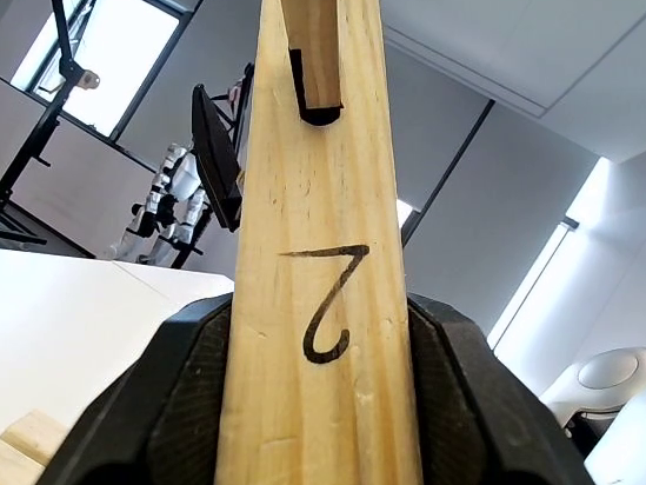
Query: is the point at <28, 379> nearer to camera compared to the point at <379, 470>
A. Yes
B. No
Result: B
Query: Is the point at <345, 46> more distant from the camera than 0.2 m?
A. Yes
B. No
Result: B
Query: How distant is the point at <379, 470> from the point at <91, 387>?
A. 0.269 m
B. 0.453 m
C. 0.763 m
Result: B
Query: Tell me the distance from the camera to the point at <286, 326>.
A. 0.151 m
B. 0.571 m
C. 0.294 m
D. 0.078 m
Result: D
